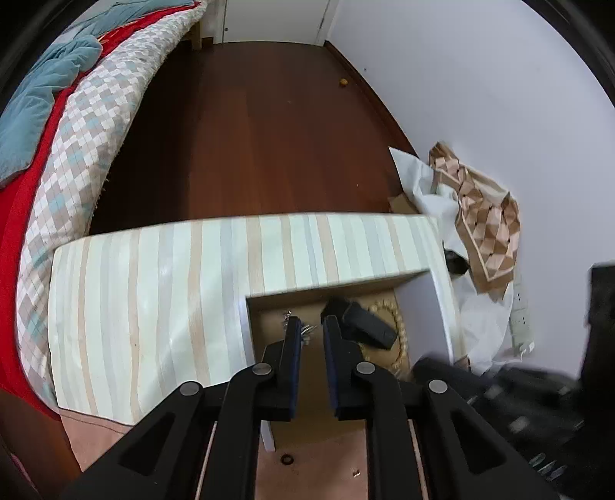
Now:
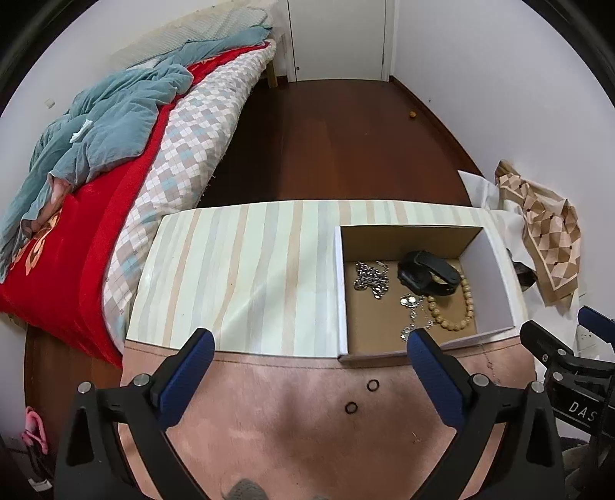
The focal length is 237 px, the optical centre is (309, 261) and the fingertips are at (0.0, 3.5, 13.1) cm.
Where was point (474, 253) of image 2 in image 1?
[414, 292]
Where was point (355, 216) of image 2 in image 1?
[267, 248]
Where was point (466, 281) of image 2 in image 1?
[400, 317]
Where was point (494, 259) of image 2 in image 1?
[437, 304]
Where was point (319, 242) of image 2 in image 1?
[224, 287]
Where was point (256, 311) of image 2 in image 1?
[168, 382]
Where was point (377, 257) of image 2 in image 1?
[297, 301]
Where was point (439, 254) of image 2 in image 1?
[371, 291]
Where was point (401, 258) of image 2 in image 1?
[326, 300]
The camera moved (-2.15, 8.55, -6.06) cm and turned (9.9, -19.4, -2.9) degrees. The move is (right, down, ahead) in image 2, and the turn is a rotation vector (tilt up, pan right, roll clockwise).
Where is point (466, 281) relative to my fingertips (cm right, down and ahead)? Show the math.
Same point in image 1: (400, 317)
Lens distortion: large, but it mostly cancels out here
Corrected for the turn = (400, 317) rotated by (-9.9, 19.4, 2.9) degrees = (517, 391)
Disparity in y = 391 - 281 = 110 px
Pixels from centre = 391 - 261 = 130 px
Depth = (focal length * move down - pixels from centre * move ahead) / disparity = (237 * 8.55 - 130 * (-6.06)) / 110 = (2026.35 - (-787.8)) / 110 = 2814.15 / 110 = 25.6 cm
Right of the camera: about 20.3 cm
Down from the camera: about 2.6 cm
Offset = (right, down, depth) - fingertips = (20.3, 2.6, 25.6) - (0.0, 3.5, 13.1) = (20.3, -0.9, 12.5) cm
Between the fingers? no
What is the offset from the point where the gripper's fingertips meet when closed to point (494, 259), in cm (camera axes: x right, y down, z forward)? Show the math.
Same point in image 1: (437, 304)
Lens distortion: too large to triangulate
Depth: about 19.8 cm
Right of the camera: about 20.1 cm
Down from the camera: about -0.2 cm
Offset = (right, down, depth) - fingertips = (20.1, -0.2, 19.8) - (0.0, 3.5, 13.1) = (20.1, -3.7, 6.7) cm
Between the fingers? no
